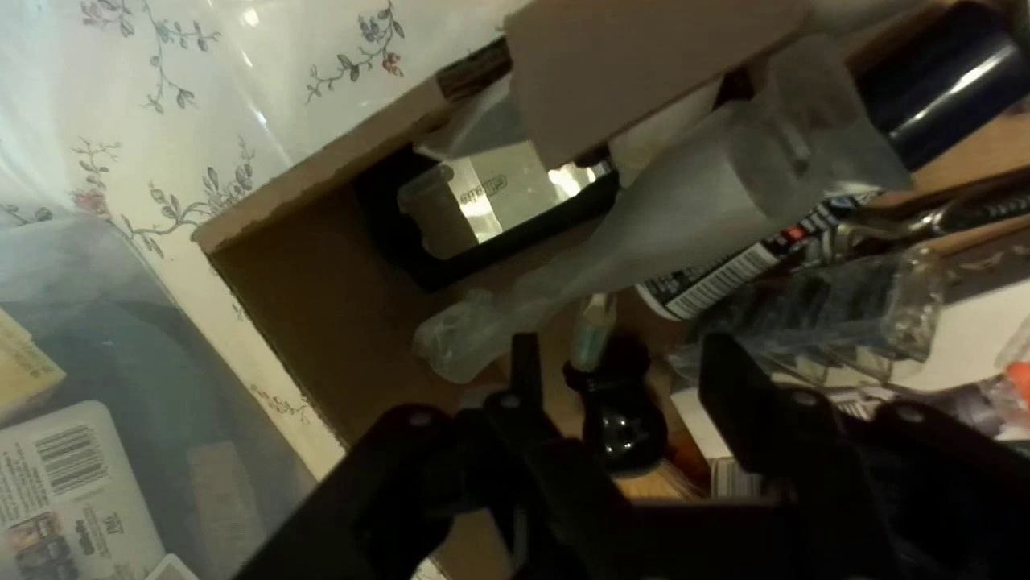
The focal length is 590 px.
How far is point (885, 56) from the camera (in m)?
0.17
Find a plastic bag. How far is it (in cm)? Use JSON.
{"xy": [685, 202], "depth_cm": 15.9}
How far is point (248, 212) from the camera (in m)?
0.17
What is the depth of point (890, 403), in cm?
12.2
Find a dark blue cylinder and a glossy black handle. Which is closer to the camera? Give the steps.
Dark blue cylinder: at (941, 84), depth ~ 15.5 cm
Glossy black handle: at (624, 435), depth ~ 23.1 cm
Comparison: 15.5 < 23.1
Answer: dark blue cylinder
